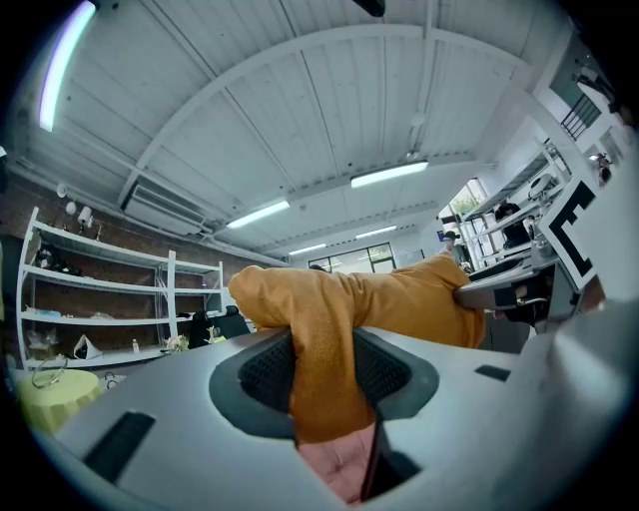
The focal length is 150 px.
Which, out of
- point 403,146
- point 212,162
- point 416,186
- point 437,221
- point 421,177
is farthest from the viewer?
point 437,221

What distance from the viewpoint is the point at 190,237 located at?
2372mm

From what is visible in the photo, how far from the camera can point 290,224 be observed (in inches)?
142.14

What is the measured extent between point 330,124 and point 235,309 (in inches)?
124.14

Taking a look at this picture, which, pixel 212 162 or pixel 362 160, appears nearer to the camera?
pixel 212 162

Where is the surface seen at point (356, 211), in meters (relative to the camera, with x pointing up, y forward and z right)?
(1.037, 3.580, 0.857)

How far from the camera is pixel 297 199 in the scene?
2.42 metres

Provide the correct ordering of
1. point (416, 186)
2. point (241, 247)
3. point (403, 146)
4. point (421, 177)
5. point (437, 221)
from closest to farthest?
point (403, 146) → point (421, 177) → point (416, 186) → point (241, 247) → point (437, 221)

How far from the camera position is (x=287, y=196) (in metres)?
2.48

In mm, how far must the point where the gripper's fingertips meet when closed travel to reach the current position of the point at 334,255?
5113

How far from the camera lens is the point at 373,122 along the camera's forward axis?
1.40 meters

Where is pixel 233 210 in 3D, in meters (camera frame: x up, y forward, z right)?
(0.808, 2.530, -1.651)

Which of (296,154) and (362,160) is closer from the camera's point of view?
(296,154)

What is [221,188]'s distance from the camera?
1.95 metres

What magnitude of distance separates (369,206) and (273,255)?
3.44m

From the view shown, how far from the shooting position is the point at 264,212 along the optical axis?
2.23 metres

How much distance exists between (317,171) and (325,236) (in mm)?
2247

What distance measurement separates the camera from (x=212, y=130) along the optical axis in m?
1.11

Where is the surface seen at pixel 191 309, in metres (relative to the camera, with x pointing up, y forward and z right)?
(-1.042, 2.175, -2.398)

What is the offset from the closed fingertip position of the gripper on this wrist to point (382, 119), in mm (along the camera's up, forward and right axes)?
(1629, 1246, 707)

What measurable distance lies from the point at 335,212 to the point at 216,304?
318.5 cm

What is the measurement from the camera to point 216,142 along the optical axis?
1.26 metres

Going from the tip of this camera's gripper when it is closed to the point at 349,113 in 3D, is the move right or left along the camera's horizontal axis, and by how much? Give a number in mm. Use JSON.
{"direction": "right", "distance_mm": 296}

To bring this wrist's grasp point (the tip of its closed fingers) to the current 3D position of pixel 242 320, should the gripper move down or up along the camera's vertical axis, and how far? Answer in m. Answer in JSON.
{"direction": "down", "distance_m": 1.023}

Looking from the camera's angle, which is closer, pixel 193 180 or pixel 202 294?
pixel 193 180

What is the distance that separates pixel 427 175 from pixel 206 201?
160.71 inches

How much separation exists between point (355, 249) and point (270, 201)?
11.141ft
